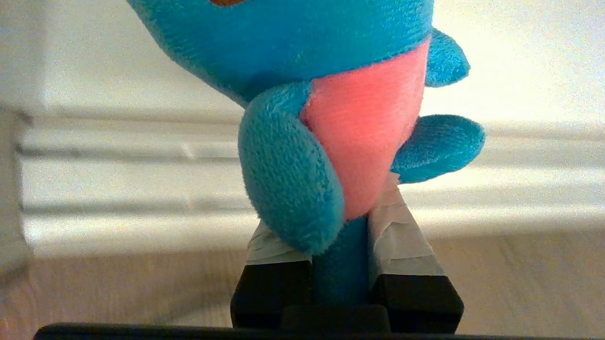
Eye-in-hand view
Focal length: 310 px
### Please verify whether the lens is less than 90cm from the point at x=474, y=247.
Yes.

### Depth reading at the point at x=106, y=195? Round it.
Roughly 23cm.

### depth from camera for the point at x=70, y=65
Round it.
Roughly 22cm.

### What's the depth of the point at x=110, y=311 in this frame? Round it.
Roughly 29cm.

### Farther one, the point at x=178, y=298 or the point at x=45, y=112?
The point at x=178, y=298.

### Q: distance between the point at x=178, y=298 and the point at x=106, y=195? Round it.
Roughly 13cm.

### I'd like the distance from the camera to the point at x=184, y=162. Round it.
Roughly 24cm.

